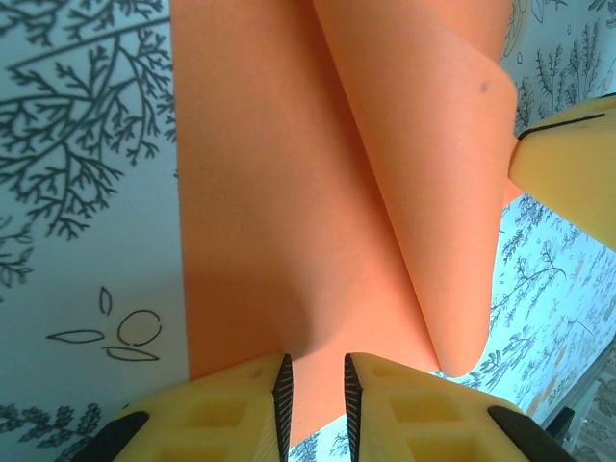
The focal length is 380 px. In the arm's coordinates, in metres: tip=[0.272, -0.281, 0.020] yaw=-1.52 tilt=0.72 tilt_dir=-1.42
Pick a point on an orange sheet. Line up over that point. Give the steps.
Orange sheet: at (345, 127)
Where the gripper would land: (303, 357)
Offset right in the picture ~ 0.013 m
Offset up in the picture ~ 0.057 m
Picture right, in the arm's axes = (cos(yaw), sin(yaw)) = (cos(-1.52), sin(-1.52)) = (0.051, -0.999)
Picture up, in the arm's axes = (-sin(yaw), cos(yaw)) = (0.999, 0.051)
Move = offset right * picture right + offset up * picture up = 0.013 * (0.051, -0.999) + 0.057 * (0.999, 0.051) = (0.058, -0.010) m
New position = tip + move = (0.272, -0.281) + (0.058, -0.010) = (0.330, -0.291) m
Distance to move = sqrt(0.058**2 + (-0.010)**2) = 0.059 m
Already lined up (within 0.02 m)? 0.059 >= 0.02, so no
